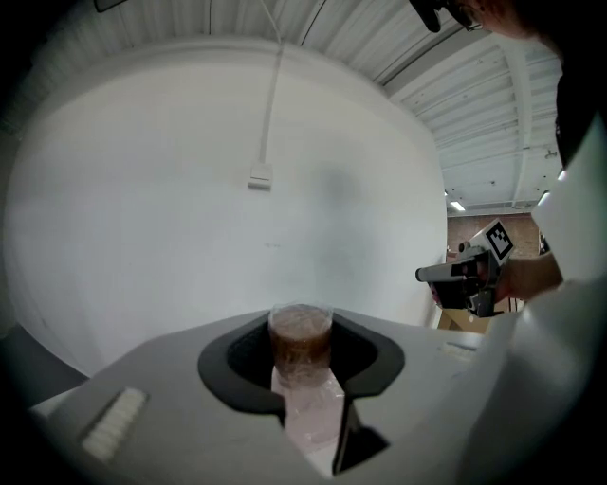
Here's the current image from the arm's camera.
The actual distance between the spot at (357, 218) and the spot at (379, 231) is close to 19 centimetres.
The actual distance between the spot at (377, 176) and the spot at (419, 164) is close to 72 centimetres.
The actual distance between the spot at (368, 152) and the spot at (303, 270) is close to 77 centimetres.
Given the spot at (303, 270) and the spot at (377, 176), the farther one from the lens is the spot at (377, 176).
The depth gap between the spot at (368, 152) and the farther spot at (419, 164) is 25 centimetres.
